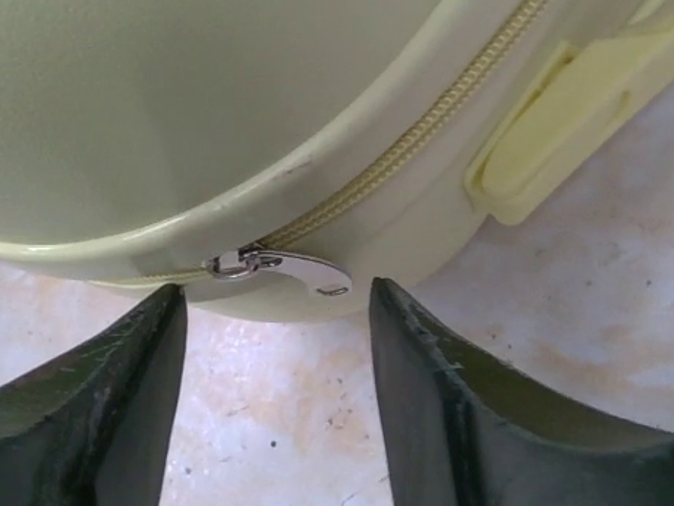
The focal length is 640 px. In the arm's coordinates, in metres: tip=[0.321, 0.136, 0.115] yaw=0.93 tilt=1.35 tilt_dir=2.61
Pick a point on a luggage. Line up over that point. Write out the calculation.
Luggage: pixel (113, 27)
Going straight down, the gripper lands at: (276, 294)
Gap right in the picture ≈ 0.008 m, ignoring height (the point only appears left of the landing spot because of the viewpoint)
Gap up in the picture ≈ 0.017 m
Picture right, in the arm's axes = (cos(yaw), sin(yaw)) = (cos(0.93), sin(0.93)) = (0.598, 0.802)
Picture up, in the arm's axes = (-sin(yaw), cos(yaw)) = (-0.802, 0.598)
Move = gap right · picture right + gap up · picture up = 0.008 · (0.598, 0.802) + 0.017 · (-0.802, 0.598) = (-0.009, 0.017) m
Goal = tip + move = (0.321, 0.136) + (-0.009, 0.017) = (0.312, 0.153) m
Distance to move = √((-0.009)² + 0.017²) = 0.019 m
Lined up already (within 0.02 m)? 0.019 < 0.02, so yes
